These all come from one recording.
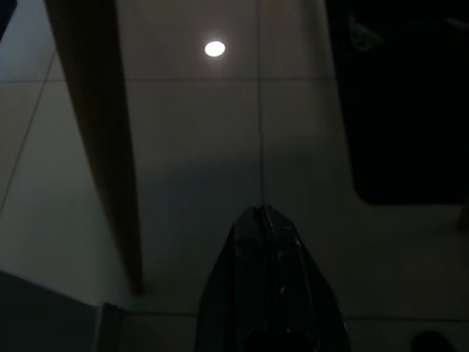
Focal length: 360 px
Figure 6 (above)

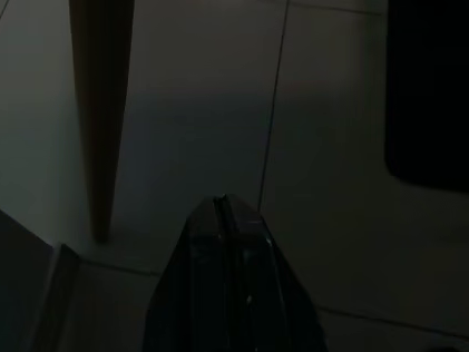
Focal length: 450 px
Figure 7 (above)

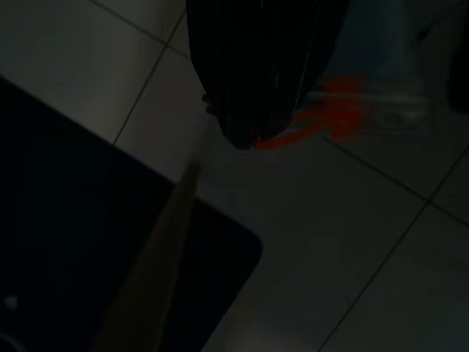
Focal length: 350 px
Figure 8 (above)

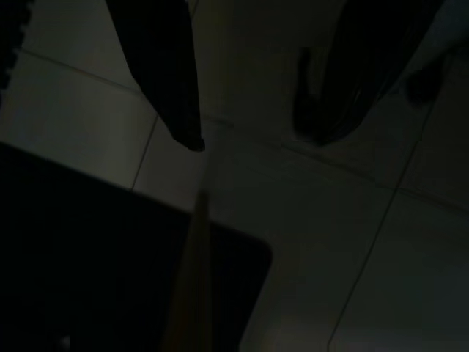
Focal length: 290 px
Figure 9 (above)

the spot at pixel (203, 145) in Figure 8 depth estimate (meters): 0.725
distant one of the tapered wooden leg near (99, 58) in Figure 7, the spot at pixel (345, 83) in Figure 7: spot at pixel (345, 83) in Figure 7
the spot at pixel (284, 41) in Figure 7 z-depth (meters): 0.885
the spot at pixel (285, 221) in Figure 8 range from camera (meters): 0.721
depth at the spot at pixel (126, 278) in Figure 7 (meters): 0.702
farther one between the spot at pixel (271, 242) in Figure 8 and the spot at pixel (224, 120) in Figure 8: spot at pixel (271, 242) in Figure 8
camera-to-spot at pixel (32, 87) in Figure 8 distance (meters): 0.752
